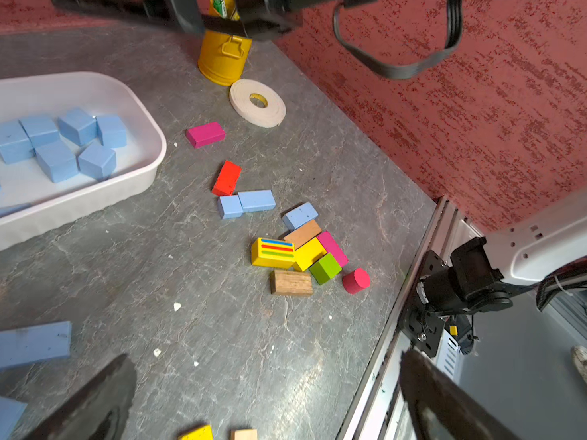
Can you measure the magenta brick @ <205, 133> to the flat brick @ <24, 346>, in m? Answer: Roughly 0.337 m.
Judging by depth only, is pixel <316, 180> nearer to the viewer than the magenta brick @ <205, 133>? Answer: Nope.
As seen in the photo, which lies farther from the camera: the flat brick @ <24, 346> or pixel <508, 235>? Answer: Pixel <508, 235>.
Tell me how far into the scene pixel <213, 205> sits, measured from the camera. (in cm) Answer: Roughly 39.7 cm.
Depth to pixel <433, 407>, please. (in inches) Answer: Roughly 3.3 in.
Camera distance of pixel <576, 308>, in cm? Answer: Roughly 75.2 cm.
